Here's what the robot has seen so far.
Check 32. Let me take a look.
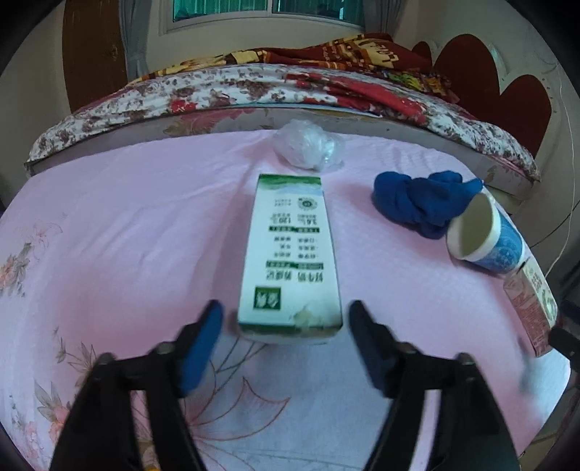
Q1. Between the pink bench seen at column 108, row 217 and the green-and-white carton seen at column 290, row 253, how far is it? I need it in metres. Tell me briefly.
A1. Close to 0.217 meters.

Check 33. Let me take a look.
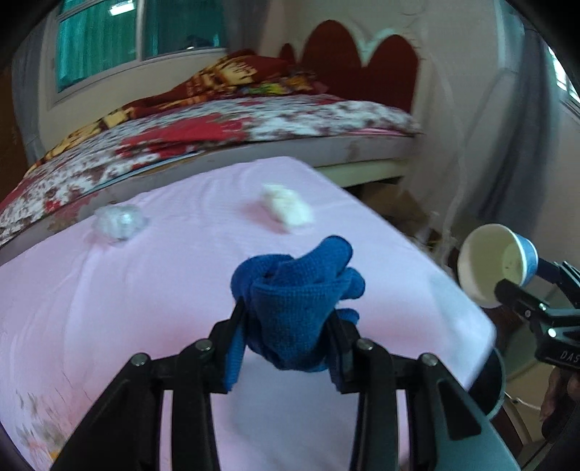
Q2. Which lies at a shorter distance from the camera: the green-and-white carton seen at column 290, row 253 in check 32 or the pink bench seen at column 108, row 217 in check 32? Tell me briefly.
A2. Looks like the green-and-white carton.

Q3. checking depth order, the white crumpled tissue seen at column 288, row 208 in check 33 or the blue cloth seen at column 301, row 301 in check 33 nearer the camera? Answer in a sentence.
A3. It looks like the blue cloth is nearer.

